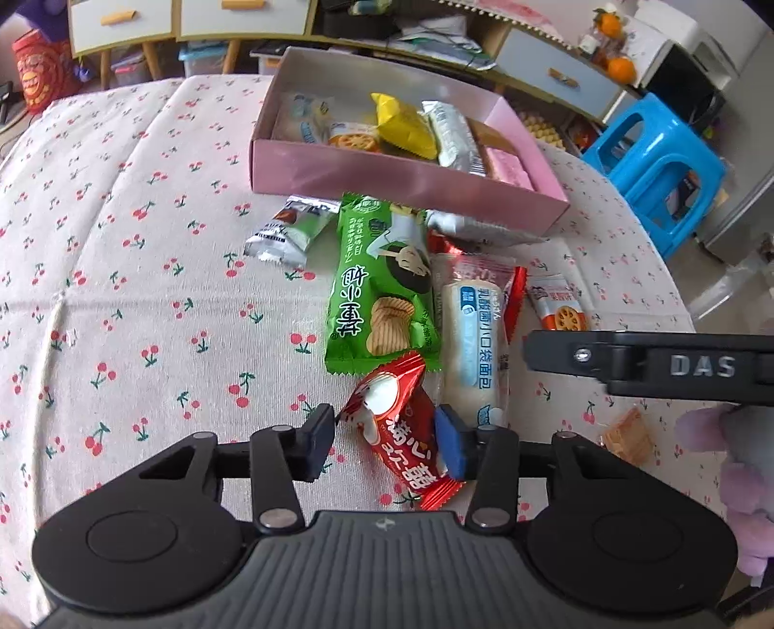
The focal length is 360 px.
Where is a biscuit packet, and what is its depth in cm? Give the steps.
Position in the image: (380, 307)
Endpoints: (334, 282), (431, 286)
Apparent size = sqrt((431 - 334)**2 + (286 - 282)**2) = 97 px
Real size ~ 4.8 cm
Distance from the camera = focal length * real size / apparent size = 360 * 4.8 / 97 = 17.8 cm
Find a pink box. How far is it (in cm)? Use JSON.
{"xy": [323, 171], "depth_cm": 21.8}
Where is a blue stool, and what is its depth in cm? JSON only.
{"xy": [667, 149], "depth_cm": 62.5}
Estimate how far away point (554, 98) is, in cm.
90.6
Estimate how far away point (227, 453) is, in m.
0.09
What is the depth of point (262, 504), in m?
0.06
